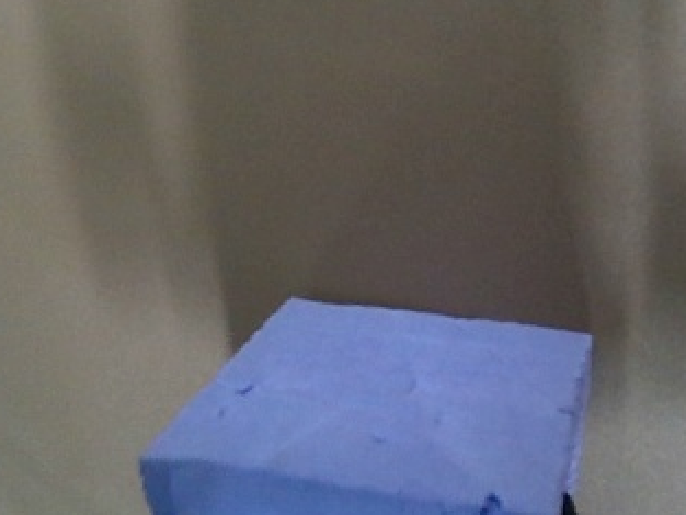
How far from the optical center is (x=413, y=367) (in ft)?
0.487

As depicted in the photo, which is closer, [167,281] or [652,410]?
[652,410]

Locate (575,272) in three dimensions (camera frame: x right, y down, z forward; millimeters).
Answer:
(43, 3, 152)

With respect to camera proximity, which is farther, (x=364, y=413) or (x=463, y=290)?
(x=463, y=290)

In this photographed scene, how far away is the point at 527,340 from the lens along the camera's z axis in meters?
0.155

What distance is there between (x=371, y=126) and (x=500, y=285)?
0.039m

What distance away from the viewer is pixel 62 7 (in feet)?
0.581

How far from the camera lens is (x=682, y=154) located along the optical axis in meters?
0.137

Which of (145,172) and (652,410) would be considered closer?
(652,410)

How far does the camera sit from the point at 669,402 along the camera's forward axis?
15.3cm

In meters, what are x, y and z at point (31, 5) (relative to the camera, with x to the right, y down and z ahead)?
(-0.063, -0.052, 0.180)

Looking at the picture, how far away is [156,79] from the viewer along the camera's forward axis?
0.174m

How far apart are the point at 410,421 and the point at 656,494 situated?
62mm

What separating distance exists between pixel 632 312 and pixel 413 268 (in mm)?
42

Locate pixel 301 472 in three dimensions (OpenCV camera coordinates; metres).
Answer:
(-0.006, 0.030, 0.121)

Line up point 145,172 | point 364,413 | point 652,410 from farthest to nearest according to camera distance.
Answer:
point 145,172
point 652,410
point 364,413

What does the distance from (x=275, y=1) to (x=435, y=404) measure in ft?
0.258

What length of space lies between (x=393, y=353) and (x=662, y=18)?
0.073m

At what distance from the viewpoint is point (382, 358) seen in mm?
152

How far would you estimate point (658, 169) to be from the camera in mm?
139

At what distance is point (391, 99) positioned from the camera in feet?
0.508

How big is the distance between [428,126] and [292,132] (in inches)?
1.10

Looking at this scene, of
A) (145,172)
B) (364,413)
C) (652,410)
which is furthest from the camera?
(145,172)
